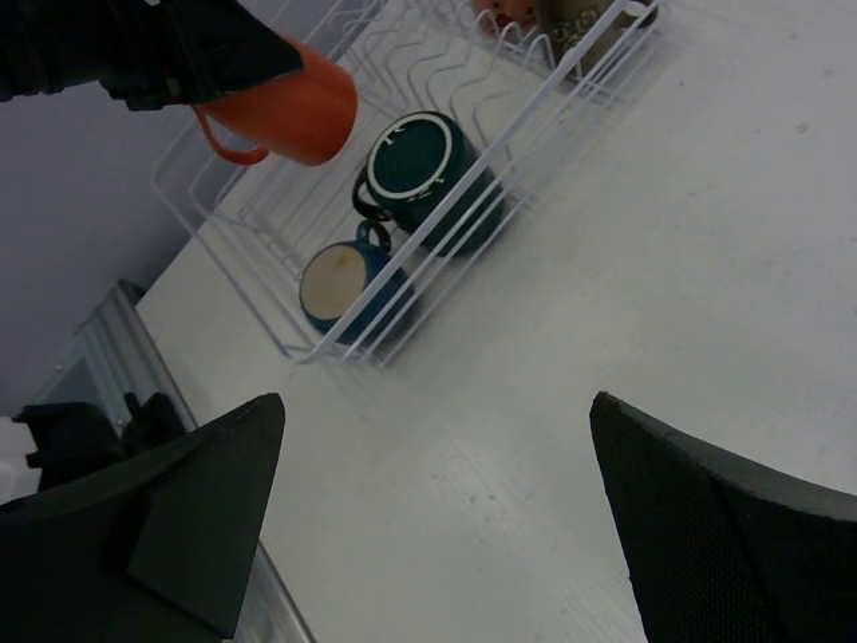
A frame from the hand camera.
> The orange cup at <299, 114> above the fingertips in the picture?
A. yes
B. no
A.
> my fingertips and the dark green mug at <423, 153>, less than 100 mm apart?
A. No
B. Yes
A.
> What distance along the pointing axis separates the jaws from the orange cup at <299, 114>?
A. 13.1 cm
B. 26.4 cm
B.
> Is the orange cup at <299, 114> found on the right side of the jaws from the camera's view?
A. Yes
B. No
B.
